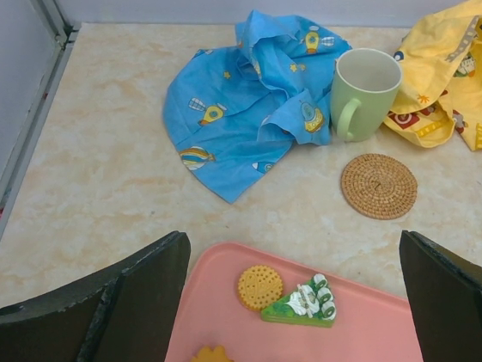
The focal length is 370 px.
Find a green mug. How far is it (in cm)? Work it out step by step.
Pixel: (369, 74)
Edge pixels: (356, 141), (372, 49)
Span in pixels = sqrt((372 - 356)^2 + (141 - 49)^2) = 93 px
Real span ≈ 11.8 cm
Distance from the camera = focal length * real span / span in pixels = 370 * 11.8 / 93 = 46.9 cm
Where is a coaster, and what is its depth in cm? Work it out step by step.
Pixel: (379, 184)
Edge pixels: (341, 174), (415, 198)
Span in pixels = sqrt((415 - 341)^2 + (198 - 174)^2) = 78 px
Real span ≈ 9.7 cm
Distance from the camera = focal length * real span / span in pixels = 370 * 9.7 / 78 = 46.0 cm
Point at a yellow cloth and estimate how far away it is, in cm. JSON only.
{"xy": [460, 55], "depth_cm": 50.4}
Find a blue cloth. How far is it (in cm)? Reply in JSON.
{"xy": [247, 98], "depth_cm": 52.2}
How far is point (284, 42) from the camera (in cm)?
52.4
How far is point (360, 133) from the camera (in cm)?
49.3
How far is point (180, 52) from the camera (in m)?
0.596
